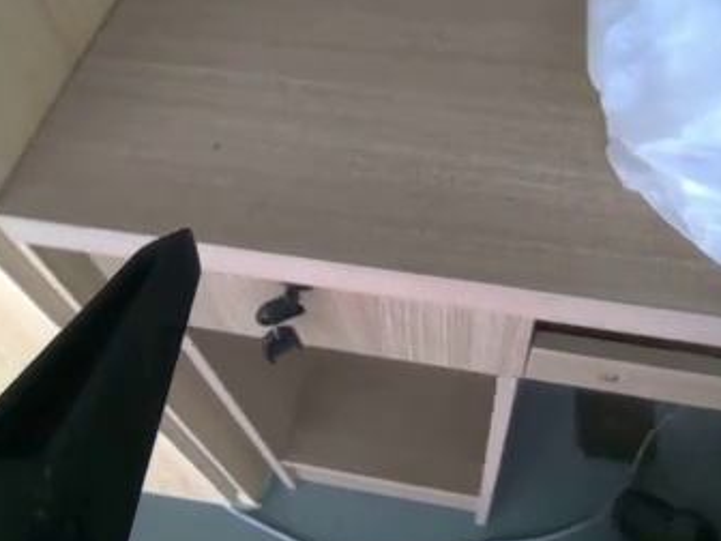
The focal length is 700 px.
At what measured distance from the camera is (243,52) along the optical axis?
1.553 ft

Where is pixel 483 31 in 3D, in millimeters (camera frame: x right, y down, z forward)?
(84, -162, 469)

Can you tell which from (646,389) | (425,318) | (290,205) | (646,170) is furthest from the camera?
(646,389)

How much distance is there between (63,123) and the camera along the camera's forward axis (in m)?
0.452

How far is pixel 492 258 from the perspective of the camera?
0.373 m

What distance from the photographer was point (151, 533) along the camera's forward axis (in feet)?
3.323

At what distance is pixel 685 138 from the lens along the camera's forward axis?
0.315 metres

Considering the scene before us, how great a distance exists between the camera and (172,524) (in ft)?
3.327

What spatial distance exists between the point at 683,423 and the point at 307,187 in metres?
0.836

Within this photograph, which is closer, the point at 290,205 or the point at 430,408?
the point at 290,205

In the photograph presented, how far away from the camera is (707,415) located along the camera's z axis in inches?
39.84

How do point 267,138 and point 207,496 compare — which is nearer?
point 267,138

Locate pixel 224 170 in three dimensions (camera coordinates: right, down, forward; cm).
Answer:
(-8.0, -5.9, 42.0)

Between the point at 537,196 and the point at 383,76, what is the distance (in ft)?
0.439

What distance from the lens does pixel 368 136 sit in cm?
42.6

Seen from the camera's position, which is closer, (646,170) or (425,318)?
(646,170)

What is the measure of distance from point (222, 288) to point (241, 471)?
1.696 feet

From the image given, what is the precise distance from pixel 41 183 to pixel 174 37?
0.138 metres

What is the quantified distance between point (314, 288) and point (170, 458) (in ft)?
1.420

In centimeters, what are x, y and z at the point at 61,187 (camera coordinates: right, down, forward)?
(-17.8, -4.9, 42.5)

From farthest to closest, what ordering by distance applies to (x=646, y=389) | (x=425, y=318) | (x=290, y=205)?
(x=646, y=389), (x=425, y=318), (x=290, y=205)

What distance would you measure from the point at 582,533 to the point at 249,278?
73.3 centimetres

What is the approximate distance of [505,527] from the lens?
3.169 feet
